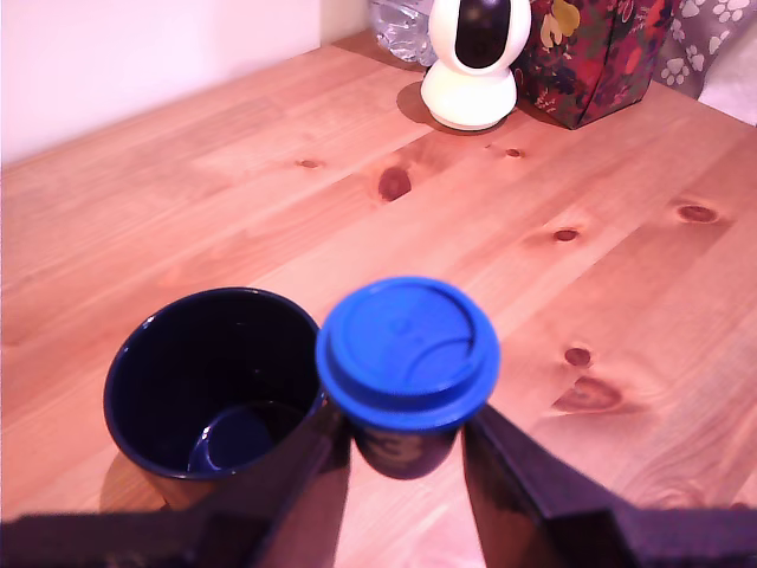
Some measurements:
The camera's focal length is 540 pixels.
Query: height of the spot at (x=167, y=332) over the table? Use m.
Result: Approximately 0.085 meters.
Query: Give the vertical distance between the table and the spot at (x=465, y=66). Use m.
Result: Approximately 0.055 meters.
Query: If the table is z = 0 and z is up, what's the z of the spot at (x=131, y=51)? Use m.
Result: Approximately 0.050 meters.
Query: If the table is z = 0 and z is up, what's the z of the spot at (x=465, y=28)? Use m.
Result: Approximately 0.084 meters.
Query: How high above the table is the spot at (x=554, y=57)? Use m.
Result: Approximately 0.051 meters.
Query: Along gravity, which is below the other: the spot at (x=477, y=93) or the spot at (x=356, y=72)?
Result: The spot at (x=356, y=72).
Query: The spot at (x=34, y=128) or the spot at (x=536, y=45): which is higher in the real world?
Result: The spot at (x=536, y=45).
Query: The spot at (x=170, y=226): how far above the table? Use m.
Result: Approximately 0.000 meters.
